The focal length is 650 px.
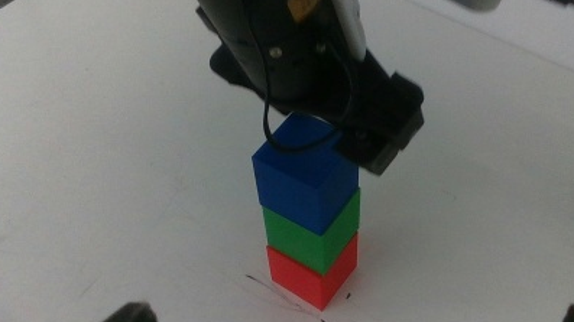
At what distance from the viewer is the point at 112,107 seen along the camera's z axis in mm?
660

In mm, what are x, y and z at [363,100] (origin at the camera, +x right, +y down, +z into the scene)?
(39, -31, 334)

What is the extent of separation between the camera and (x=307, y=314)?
0.51m

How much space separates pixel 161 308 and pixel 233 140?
6.95 inches

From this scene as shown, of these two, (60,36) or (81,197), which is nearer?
(81,197)

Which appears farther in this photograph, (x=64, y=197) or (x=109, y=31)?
(x=109, y=31)

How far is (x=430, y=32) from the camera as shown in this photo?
0.71 m

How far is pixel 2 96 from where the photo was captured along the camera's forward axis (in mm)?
681

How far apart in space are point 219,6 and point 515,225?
379 mm

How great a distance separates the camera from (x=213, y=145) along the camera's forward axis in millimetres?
620

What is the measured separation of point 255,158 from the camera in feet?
1.33

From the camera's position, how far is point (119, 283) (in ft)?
1.75

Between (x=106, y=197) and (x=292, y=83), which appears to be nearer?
(x=292, y=83)

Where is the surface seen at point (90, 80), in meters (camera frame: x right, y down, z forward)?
(-0.201, -0.083, 0.687)

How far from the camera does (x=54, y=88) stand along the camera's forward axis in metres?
0.68

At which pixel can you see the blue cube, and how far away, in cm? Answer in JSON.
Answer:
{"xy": [302, 184], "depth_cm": 39.0}

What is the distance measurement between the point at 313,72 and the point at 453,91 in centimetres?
38.2

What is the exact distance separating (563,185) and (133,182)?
384mm
